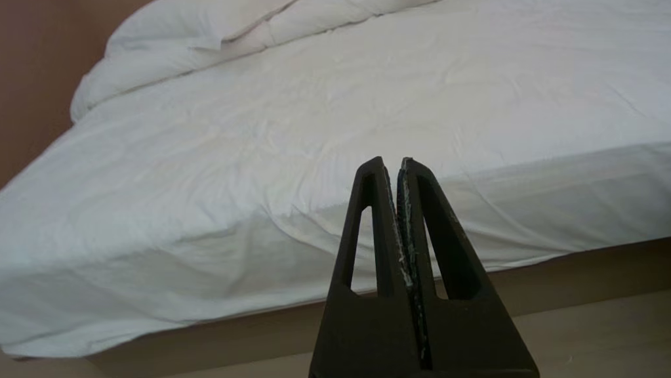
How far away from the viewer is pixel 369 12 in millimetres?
1500

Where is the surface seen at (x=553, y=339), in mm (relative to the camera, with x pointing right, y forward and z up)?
(532, 996, -368)

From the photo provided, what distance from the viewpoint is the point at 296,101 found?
112.6cm

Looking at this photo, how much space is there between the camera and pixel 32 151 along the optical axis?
2251 mm

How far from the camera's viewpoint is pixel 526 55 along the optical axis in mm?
958

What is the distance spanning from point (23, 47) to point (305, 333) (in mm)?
2259

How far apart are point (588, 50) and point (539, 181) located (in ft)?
1.279

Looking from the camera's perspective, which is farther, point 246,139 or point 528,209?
point 246,139

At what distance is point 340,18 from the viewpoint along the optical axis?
4.986ft

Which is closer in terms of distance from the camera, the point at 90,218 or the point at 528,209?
the point at 528,209

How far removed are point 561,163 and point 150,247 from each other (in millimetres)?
793

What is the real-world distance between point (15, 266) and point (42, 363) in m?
0.746

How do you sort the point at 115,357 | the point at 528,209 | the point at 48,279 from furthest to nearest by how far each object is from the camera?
the point at 115,357 → the point at 48,279 → the point at 528,209

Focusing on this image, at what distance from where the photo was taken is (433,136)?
2.671 feet

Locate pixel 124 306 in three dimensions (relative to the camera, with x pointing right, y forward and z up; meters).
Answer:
(-0.467, 0.969, -0.262)

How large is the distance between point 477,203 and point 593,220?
22.1 cm

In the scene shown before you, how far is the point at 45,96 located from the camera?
2.398 metres

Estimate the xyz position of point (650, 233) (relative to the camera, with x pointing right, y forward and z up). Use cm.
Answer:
(59.4, 75.6, -8.4)

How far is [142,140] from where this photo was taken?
121.7 centimetres

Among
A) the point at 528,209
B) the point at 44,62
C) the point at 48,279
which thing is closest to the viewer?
the point at 528,209

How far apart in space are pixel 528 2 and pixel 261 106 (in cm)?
83.5

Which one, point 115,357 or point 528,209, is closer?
point 528,209

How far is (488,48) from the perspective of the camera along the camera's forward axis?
3.429 ft
